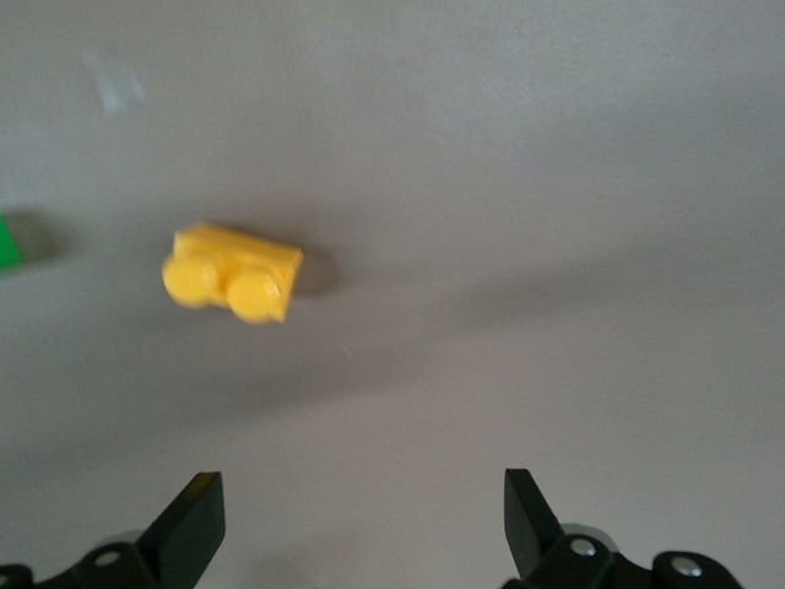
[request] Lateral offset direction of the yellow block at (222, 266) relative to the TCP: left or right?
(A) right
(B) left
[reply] B
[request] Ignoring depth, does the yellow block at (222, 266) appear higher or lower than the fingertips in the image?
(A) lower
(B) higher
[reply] B
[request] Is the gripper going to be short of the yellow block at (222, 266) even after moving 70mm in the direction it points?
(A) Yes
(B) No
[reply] A
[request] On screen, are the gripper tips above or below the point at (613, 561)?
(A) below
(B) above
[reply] B
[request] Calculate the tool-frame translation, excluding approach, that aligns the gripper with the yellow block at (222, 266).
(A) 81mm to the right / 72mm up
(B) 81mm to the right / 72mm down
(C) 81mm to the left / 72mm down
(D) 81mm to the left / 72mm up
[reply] D
